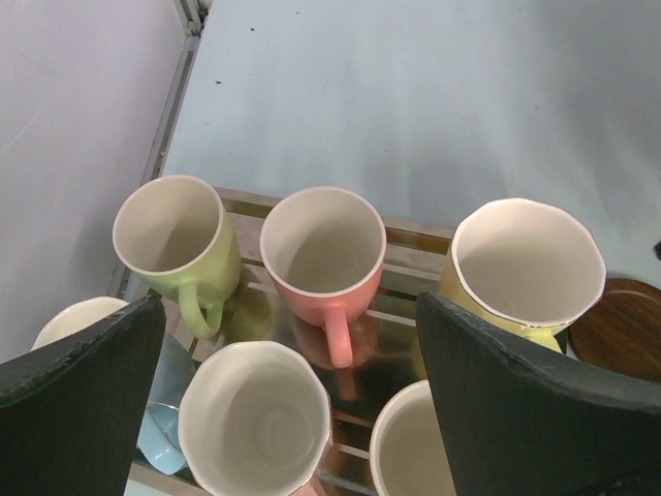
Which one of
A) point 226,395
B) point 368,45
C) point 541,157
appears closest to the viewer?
point 226,395

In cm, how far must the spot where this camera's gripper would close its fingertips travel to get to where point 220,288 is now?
19.7

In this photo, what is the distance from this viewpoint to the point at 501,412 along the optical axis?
0.304ft

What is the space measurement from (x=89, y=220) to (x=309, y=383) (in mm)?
295

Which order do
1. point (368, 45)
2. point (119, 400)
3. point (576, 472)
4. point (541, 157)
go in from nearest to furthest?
1. point (576, 472)
2. point (119, 400)
3. point (541, 157)
4. point (368, 45)

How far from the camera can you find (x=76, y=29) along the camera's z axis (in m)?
0.388

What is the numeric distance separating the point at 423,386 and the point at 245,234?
231 millimetres

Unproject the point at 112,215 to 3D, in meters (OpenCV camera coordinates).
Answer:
(-0.231, -0.034, 0.450)

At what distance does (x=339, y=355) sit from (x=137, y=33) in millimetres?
439

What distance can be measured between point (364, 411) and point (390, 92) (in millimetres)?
326

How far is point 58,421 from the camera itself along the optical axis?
79mm

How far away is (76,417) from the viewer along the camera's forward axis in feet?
0.283

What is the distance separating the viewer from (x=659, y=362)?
13.43 inches

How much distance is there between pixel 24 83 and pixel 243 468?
0.338 m

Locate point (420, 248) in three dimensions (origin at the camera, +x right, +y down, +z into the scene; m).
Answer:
(0.077, 0.000, 0.396)

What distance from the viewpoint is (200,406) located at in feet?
0.828

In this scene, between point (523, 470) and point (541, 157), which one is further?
point (541, 157)

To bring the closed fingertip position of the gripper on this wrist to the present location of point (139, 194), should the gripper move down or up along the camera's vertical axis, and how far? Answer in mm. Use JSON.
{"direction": "up", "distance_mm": 59}

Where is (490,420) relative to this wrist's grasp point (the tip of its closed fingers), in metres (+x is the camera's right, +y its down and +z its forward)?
(0.049, 0.018, -0.051)

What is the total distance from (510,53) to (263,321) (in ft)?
1.284

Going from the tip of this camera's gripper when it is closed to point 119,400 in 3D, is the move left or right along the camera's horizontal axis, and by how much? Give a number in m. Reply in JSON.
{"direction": "left", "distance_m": 0.039}

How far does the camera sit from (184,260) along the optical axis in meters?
0.380

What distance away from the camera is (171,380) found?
0.267m

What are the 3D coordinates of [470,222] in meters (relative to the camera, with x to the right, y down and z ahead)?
(0.085, -0.015, 0.279)

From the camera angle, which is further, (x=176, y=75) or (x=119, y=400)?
(x=176, y=75)

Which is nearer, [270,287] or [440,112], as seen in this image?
[270,287]

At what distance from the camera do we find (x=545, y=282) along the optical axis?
11.83 inches
